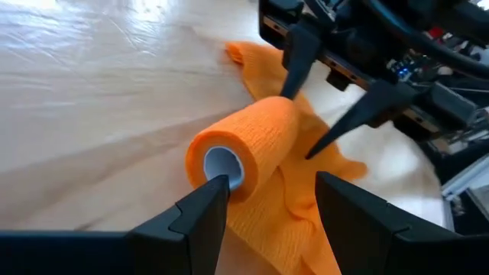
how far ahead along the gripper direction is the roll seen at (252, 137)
approx. 14 millimeters

